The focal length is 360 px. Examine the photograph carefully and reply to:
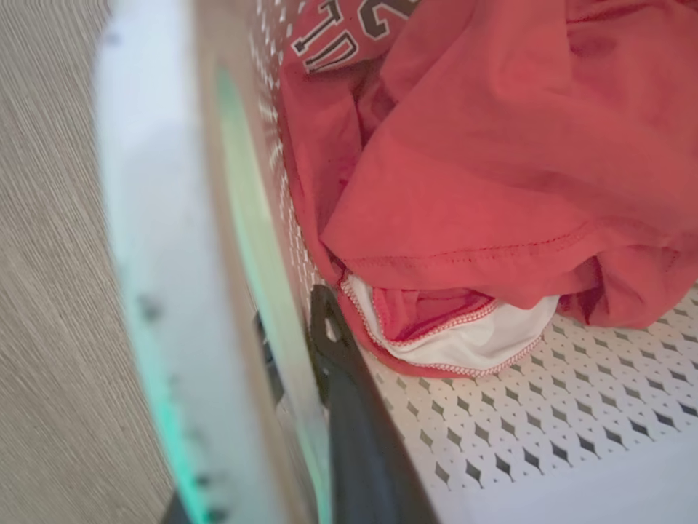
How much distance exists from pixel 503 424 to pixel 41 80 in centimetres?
30.3

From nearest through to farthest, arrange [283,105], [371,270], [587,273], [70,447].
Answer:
[283,105], [371,270], [587,273], [70,447]

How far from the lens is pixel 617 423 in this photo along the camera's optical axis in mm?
162

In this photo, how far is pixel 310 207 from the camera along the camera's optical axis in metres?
0.150

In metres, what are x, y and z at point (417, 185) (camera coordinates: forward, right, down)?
(0.135, 0.025, -0.028)

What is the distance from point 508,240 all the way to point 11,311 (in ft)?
1.023

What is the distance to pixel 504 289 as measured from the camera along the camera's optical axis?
0.159m

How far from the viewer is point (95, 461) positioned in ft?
0.918

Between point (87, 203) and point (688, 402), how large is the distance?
33.3 cm

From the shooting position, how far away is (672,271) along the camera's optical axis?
0.579 feet

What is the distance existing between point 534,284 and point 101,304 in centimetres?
26.5

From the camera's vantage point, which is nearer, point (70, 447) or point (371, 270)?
point (371, 270)

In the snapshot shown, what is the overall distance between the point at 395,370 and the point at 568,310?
0.346 feet

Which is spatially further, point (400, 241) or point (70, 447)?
point (70, 447)

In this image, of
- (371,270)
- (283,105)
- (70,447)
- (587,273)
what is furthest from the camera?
(70,447)

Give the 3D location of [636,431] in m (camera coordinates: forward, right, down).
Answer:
(0.158, 0.121, 0.071)

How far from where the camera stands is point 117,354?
24.9 cm

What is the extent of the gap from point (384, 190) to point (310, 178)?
3.3 cm

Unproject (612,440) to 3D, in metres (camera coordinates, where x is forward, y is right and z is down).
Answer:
(0.157, 0.109, 0.074)

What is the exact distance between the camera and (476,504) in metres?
0.137

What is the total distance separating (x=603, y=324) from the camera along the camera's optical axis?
0.194m

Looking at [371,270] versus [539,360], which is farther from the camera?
[539,360]

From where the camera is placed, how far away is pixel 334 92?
0.474 ft
